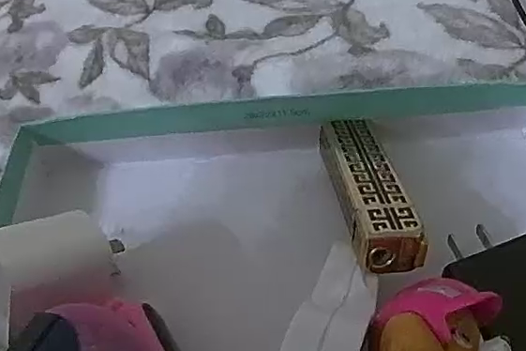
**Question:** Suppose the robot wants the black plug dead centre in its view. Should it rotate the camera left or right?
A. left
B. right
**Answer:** B

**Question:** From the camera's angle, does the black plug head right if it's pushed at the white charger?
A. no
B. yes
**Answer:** A

